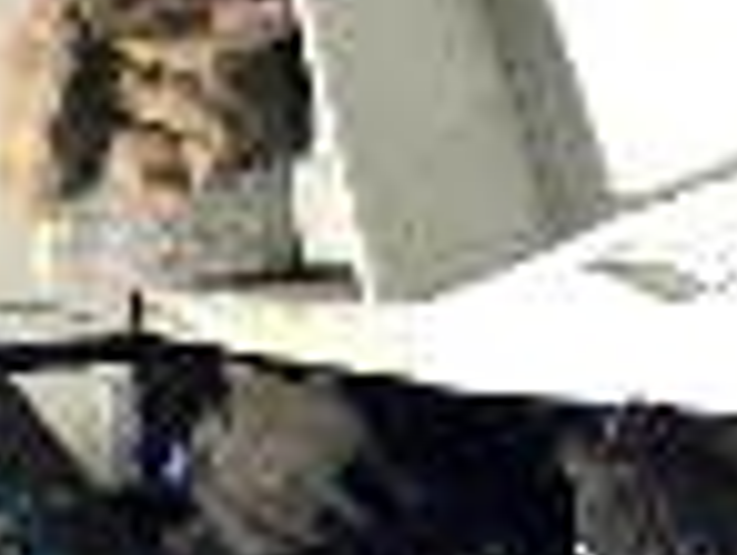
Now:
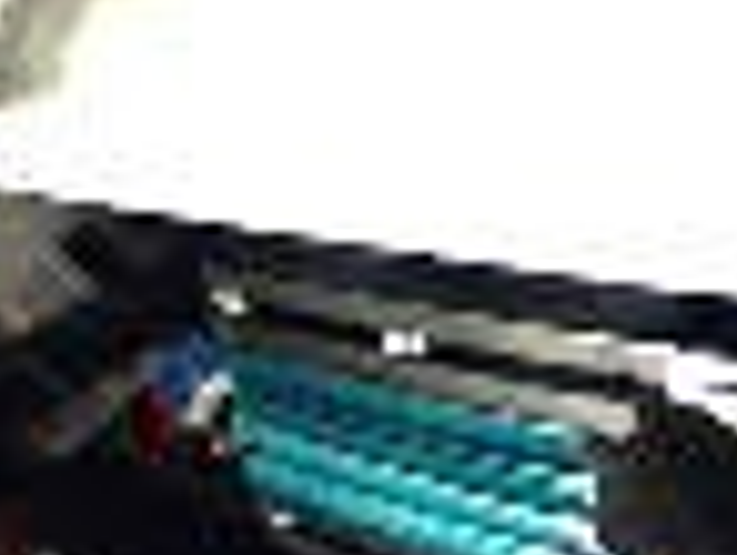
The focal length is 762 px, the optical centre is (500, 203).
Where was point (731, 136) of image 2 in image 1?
out of view
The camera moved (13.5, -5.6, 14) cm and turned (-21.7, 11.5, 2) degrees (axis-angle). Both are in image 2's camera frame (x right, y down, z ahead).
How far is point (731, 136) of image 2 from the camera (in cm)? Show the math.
In image 1: out of view, so can't triangulate
Depth by eye ≈ 18.9 cm
